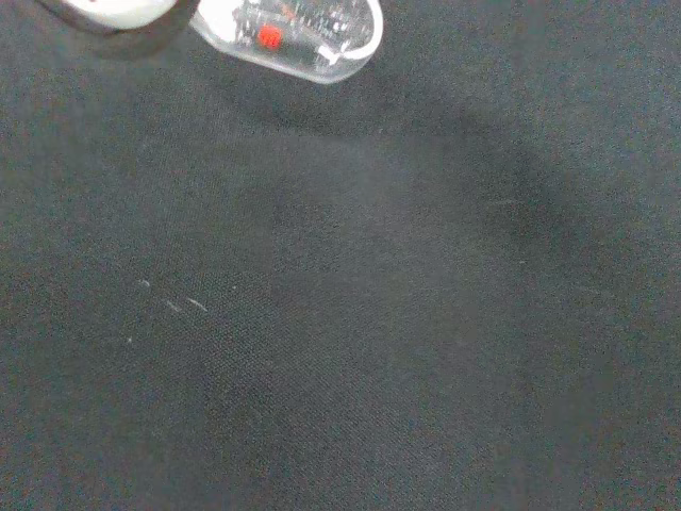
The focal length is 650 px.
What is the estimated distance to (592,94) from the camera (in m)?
0.240

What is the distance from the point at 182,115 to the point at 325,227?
0.055 meters

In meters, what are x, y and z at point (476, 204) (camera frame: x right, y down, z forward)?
(0.043, -0.017, 0.210)

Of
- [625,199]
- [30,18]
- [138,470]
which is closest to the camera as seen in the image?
[138,470]

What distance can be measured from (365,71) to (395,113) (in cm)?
1.8

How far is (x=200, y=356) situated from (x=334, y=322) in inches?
1.50

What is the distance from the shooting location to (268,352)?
0.582 ft

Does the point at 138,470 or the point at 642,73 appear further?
the point at 642,73

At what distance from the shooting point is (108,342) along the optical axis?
0.555 feet

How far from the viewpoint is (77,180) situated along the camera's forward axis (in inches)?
7.19

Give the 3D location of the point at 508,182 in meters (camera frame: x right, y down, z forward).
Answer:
(0.055, -0.025, 0.216)

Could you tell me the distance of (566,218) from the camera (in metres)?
0.217

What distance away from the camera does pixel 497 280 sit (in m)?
0.202

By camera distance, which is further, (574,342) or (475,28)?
(475,28)

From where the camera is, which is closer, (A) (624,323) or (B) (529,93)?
(A) (624,323)

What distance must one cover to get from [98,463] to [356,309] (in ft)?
0.255

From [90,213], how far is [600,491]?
0.163 meters

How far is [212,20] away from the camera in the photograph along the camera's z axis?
0.651 feet

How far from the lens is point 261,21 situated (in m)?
0.200

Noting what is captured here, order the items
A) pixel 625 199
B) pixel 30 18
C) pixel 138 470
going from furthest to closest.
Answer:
pixel 625 199 → pixel 30 18 → pixel 138 470

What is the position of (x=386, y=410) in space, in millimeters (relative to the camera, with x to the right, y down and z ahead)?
(12, 42, 179)

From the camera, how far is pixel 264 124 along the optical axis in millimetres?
203

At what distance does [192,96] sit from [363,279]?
0.254ft
